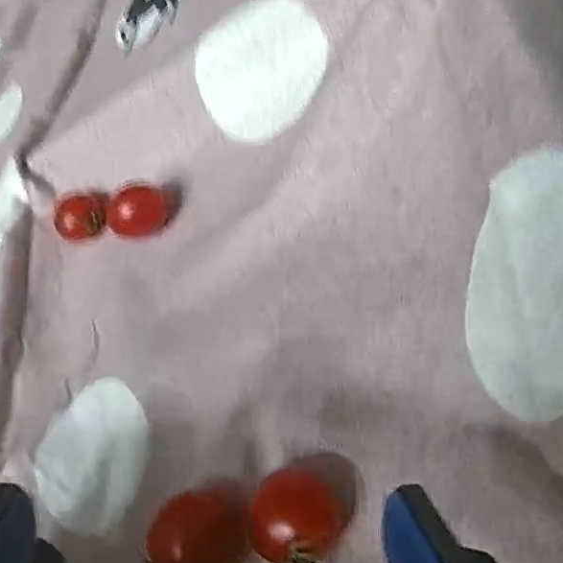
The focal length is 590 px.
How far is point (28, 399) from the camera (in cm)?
29.3
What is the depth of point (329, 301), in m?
0.200
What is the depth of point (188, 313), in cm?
24.6
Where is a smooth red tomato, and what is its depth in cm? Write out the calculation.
Pixel: (140, 210)
Edge pixels: (108, 211), (173, 211)
Size in the image = 173 - 108 = 65 px
Physical size: about 3.0 cm
Distance from the camera = focal length * physical size / size in the image = 590 * 3.0 / 65 = 27.2 cm
